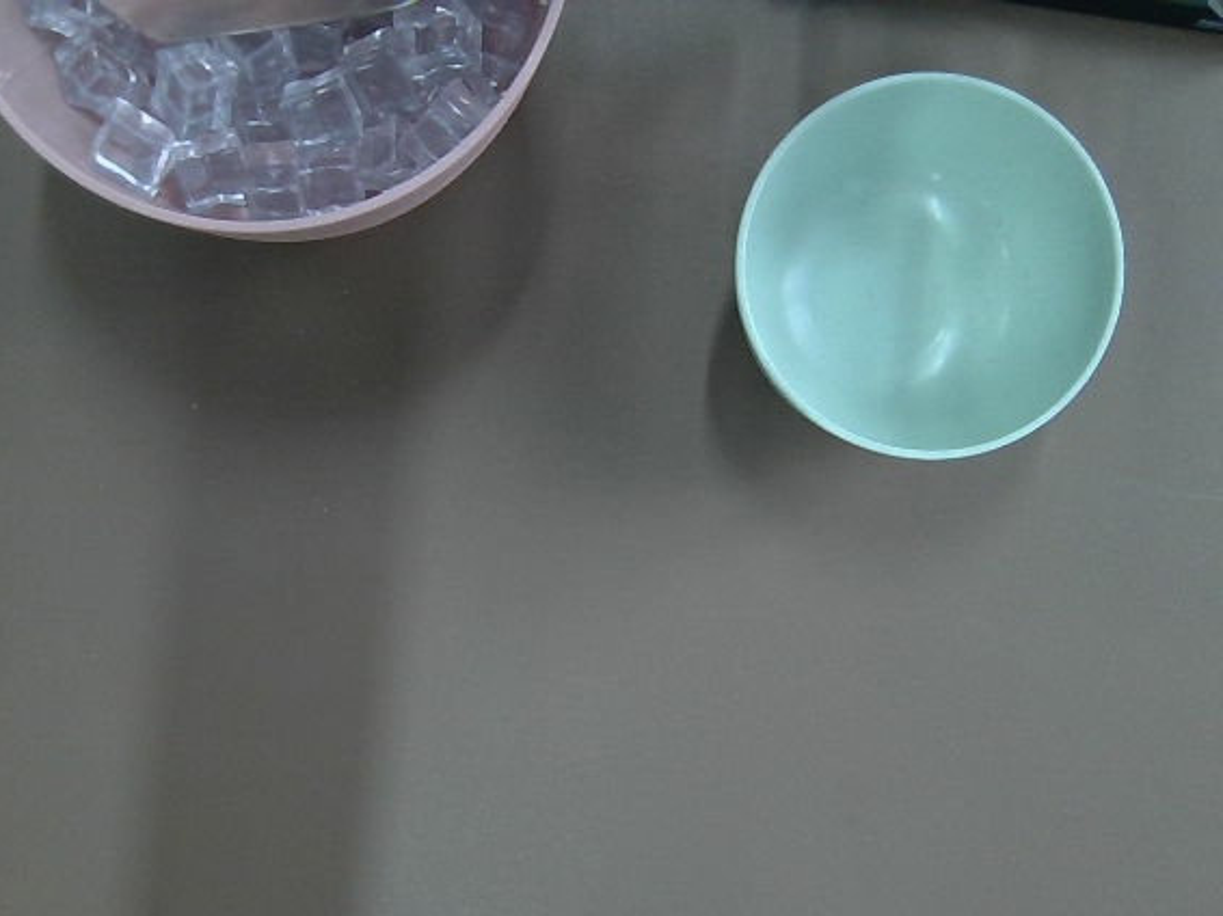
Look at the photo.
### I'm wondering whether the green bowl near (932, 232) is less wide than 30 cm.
Yes

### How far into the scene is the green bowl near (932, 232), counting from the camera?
Maybe 39.7 cm.

